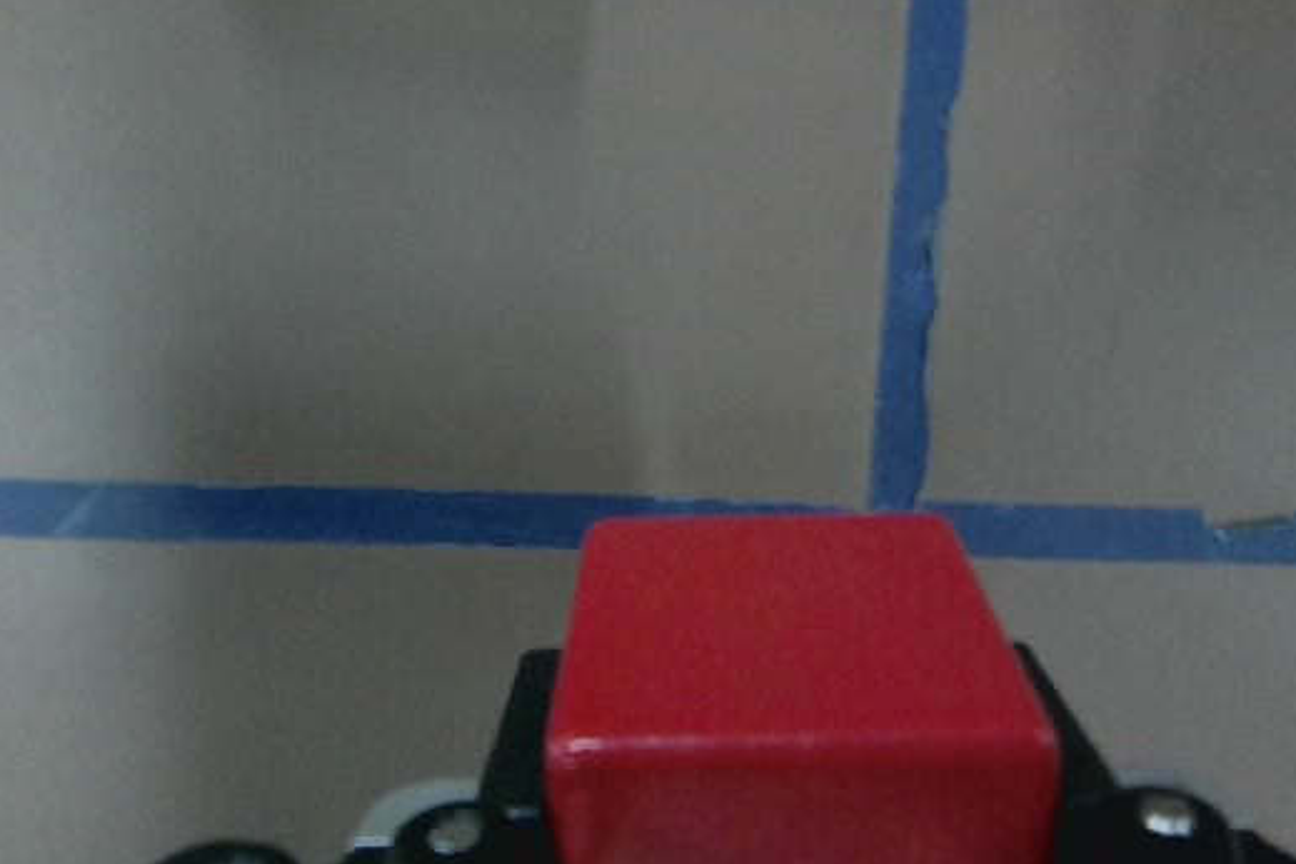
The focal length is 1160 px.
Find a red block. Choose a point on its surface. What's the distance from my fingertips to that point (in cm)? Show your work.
Where the fingertips would meet: pixel (770, 709), depth ≈ 16.0 cm
Red block: pixel (792, 707), depth ≈ 11.6 cm
Ahead = object depth − fingertip depth = 11.6 − 16.0 = -4.4 cm
Right of the fingertips ≈ -0.1 cm
Down from the fingertips ≈ -1.6 cm
Total distance = √(ahead² + right² + down²) = √((-4.4)² + (-0.1)² + (-1.6)²) = 4.7 cm
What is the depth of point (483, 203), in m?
0.193
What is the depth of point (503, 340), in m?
0.196
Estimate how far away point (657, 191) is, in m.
0.193
